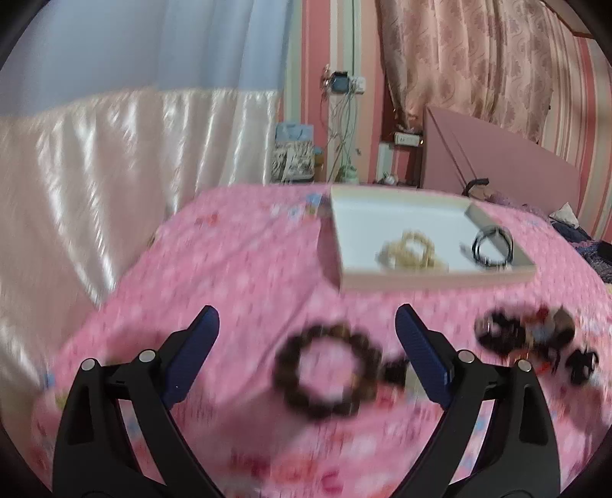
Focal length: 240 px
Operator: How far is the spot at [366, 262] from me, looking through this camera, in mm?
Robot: 299 mm.
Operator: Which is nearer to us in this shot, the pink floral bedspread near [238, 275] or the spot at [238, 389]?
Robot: The spot at [238, 389].
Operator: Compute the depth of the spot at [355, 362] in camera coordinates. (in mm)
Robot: 184 mm.
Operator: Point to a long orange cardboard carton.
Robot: No long orange cardboard carton visible.
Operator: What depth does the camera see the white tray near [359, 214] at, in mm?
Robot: 408 mm.
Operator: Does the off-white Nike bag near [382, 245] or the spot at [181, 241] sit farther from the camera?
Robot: No off-white Nike bag visible.
